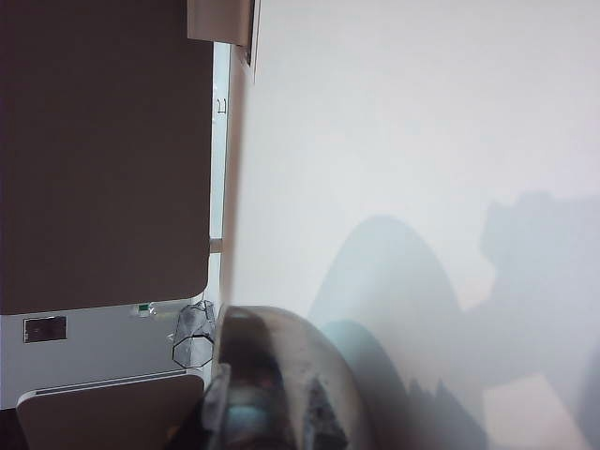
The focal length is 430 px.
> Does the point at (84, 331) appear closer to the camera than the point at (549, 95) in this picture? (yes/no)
No.
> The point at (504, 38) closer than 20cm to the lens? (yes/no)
Yes.
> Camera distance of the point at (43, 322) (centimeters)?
233.5cm.
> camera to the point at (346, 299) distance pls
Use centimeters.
20.8cm.
